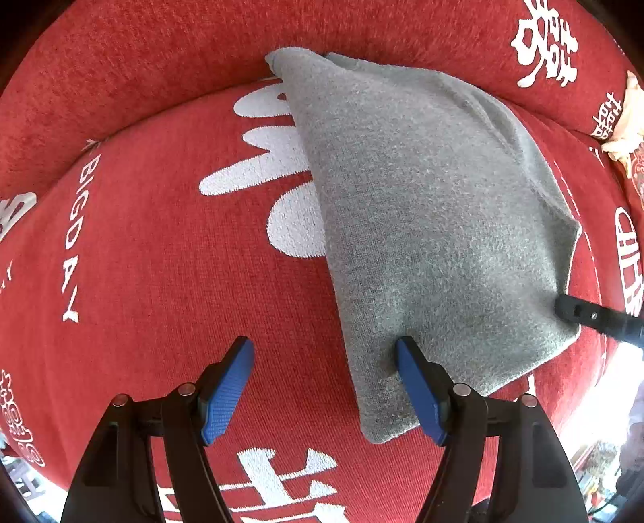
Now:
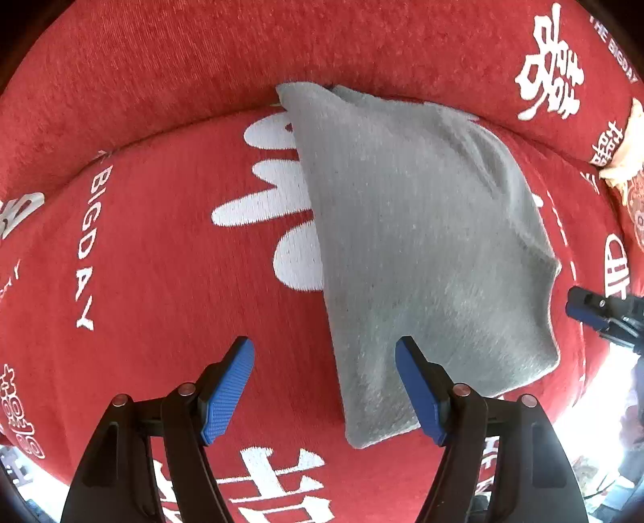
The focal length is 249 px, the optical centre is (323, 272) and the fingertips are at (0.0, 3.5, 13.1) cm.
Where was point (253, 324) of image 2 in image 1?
[246, 301]
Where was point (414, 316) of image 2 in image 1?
[436, 273]
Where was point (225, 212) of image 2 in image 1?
[213, 181]
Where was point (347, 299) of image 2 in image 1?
[355, 254]
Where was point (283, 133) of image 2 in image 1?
[275, 102]
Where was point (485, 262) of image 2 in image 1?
[508, 217]
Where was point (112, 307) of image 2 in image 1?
[96, 295]
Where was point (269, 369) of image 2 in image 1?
[267, 356]
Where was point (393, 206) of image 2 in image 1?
[401, 150]
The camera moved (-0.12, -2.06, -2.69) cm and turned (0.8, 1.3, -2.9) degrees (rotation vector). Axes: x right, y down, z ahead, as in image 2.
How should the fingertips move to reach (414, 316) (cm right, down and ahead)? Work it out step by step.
In image 1: (436, 273)
Lens distortion: small
Without the rotation = (436, 273) rotated by (-0.8, -1.3, 2.9) degrees = (429, 282)
Parallax in y = 282 − 316 = -34 px
Pixels from centre = 282 − 272 = 10 px
Depth = (focal length × move down − pixels from centre × move ahead) / parallax = (249 × (-2.06) − 10 × (-2.69)) / (-34) = (-512.94 − (-26.9)) / (-34) = -486.04 / (-34) = 14.3 cm
Right of the camera ≈ 5.6 cm
Down from the camera ≈ 2.6 cm
Offset = (right, down, depth) − fingertips = (5.6, 2.6, 14.3) − (0.0, 3.5, 13.1) = (5.6, -0.9, 1.2) cm
If I closed now, would that point be between the fingertips? no
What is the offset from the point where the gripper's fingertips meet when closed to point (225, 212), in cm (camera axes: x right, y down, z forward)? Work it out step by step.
In image 1: (213, 181)
Lens distortion: too large to triangulate
Estimated depth ≈ 19.6 cm
Right of the camera ≈ -8.4 cm
Down from the camera ≈ -5.1 cm
Offset = (right, down, depth) − fingertips = (-8.4, -5.1, 19.6) − (0.0, 3.5, 13.1) = (-8.4, -8.6, 6.5) cm
If I closed now, would that point be between the fingertips? no
